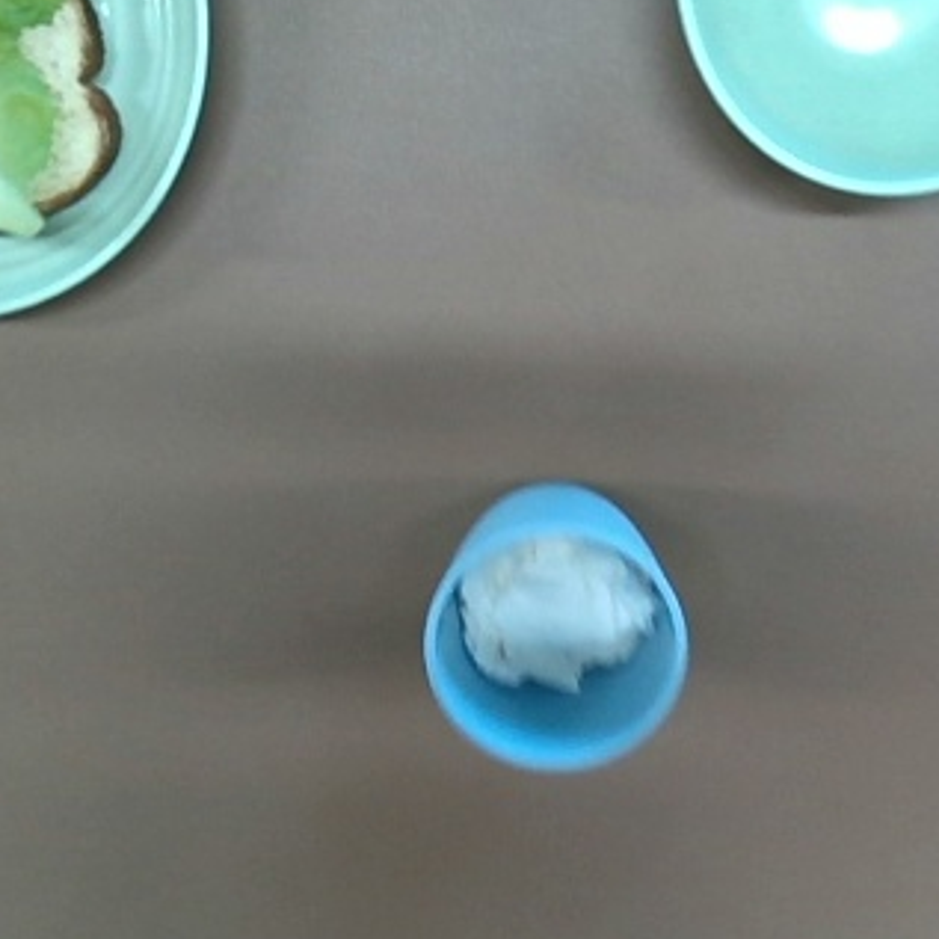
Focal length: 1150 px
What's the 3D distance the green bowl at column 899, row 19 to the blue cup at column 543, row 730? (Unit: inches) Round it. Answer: They're about 10 inches apart.
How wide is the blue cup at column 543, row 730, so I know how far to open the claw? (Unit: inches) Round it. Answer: Looks like 3 inches.
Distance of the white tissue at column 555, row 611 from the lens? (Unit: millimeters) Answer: It's roughly 384 millimeters from the lens.
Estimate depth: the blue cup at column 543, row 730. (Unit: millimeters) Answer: The depth is 375 millimeters.
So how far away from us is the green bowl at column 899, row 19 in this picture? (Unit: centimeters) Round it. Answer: It's roughly 38 centimeters from the lens.
